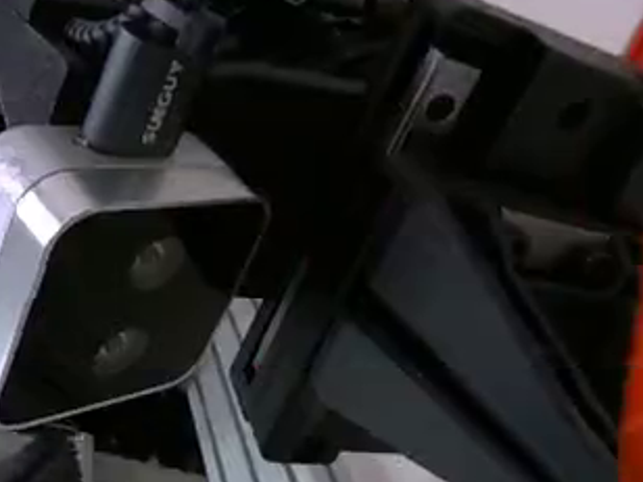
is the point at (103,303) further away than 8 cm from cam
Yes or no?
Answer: Yes
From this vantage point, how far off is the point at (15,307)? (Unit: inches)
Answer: 4.5
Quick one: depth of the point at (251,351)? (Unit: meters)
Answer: 0.180
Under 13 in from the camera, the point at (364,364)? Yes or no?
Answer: Yes
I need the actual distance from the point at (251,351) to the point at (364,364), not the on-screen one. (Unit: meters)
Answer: 0.040
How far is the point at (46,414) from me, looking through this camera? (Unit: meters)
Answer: 0.130
